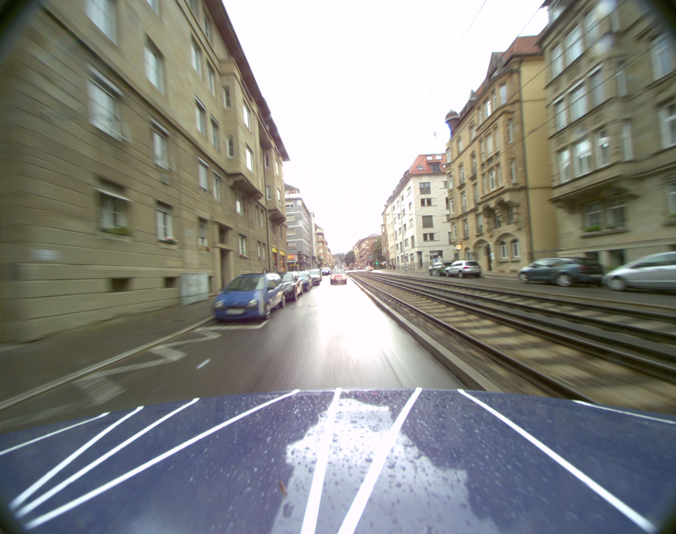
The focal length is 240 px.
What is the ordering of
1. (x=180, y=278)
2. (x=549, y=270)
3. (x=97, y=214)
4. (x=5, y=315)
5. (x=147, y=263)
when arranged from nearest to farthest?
(x=5, y=315)
(x=97, y=214)
(x=147, y=263)
(x=180, y=278)
(x=549, y=270)

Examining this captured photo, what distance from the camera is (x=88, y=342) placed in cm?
560

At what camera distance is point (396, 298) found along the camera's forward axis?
40.0 feet

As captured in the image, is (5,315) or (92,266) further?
(92,266)

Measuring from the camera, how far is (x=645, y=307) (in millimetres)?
7029

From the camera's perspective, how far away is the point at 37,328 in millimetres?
5286

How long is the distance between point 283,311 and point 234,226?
923 cm

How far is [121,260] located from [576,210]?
2461 centimetres

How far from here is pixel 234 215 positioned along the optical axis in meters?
15.8

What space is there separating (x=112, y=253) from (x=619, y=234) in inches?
935

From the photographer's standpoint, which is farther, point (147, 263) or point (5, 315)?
point (147, 263)

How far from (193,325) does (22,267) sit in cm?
359

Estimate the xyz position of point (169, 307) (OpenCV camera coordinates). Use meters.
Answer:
(-6.69, 1.49, 9.38)

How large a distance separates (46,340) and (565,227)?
2587 centimetres

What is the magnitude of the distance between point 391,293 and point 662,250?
13419 mm

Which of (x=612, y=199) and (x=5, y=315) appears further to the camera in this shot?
(x=612, y=199)

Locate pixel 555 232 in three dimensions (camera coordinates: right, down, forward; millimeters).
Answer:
(18435, -3200, 20242)

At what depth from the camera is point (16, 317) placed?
5051 mm

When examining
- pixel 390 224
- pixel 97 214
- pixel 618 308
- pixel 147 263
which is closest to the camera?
pixel 618 308

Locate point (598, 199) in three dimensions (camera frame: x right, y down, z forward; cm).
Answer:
(1600, -434, 1463)

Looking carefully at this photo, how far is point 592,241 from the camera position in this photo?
15.1 m

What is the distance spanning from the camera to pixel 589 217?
15524 millimetres

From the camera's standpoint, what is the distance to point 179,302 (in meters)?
9.96
